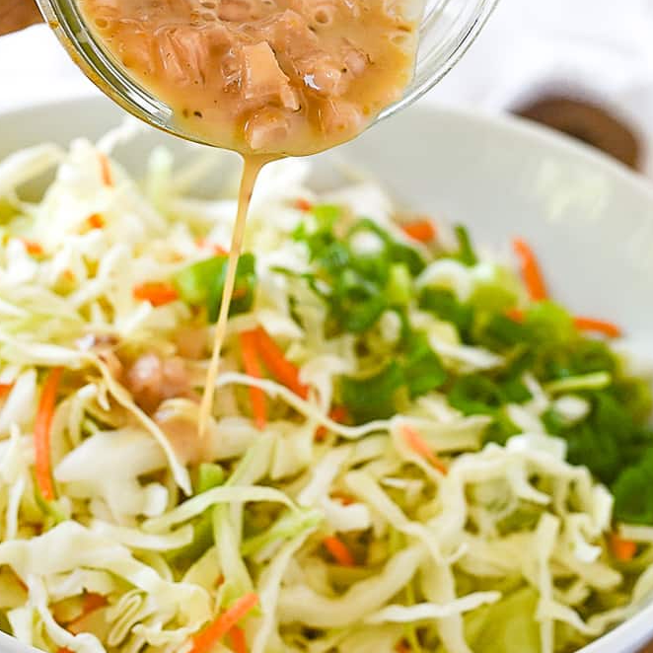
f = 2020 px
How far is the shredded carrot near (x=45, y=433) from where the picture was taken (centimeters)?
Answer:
37.8 centimeters
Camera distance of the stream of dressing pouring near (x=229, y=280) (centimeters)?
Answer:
36.7 centimeters
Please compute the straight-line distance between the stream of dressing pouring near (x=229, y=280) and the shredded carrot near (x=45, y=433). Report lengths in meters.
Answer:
0.047 meters
